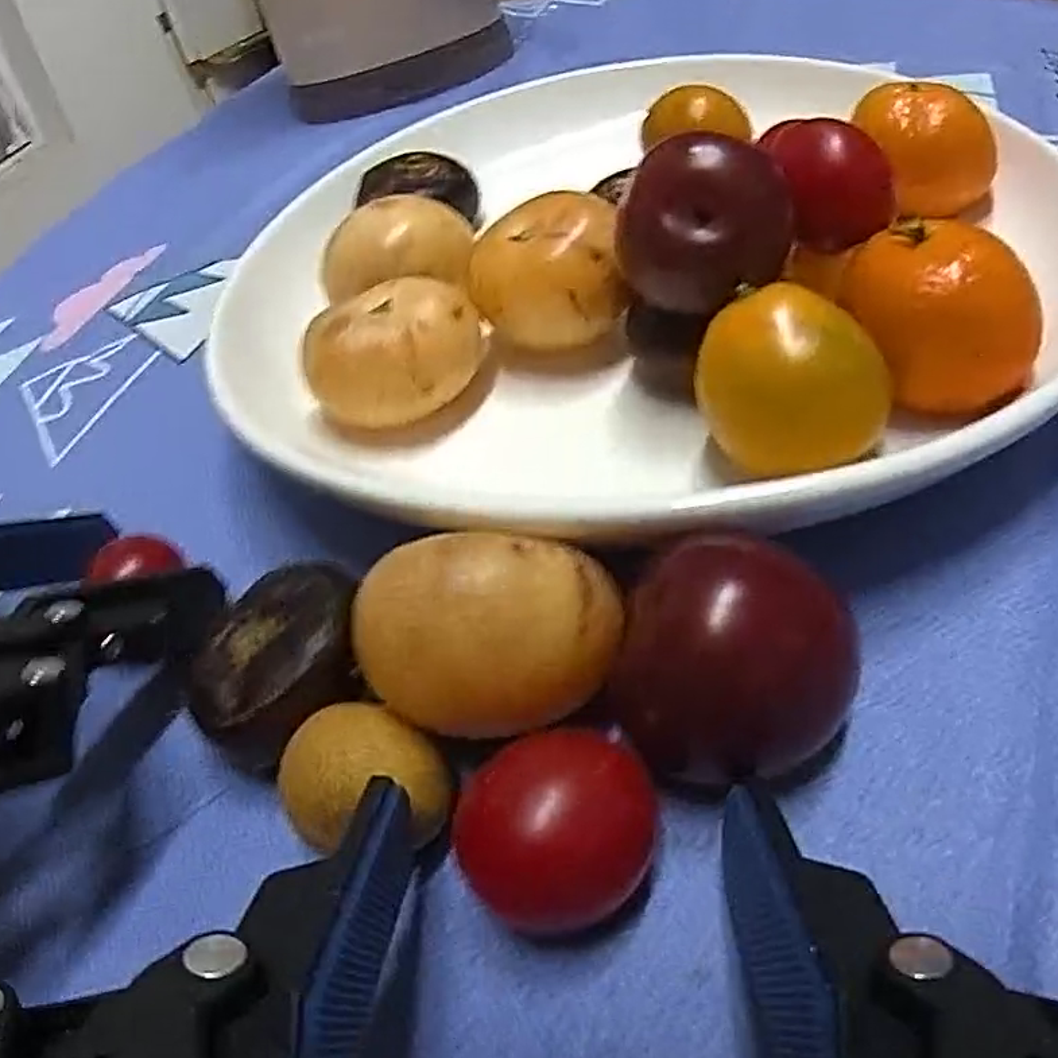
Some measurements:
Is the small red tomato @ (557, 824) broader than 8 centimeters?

No

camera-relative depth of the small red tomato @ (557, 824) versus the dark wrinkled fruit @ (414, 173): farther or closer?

Closer

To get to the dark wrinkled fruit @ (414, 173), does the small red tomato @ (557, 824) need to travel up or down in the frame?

Up

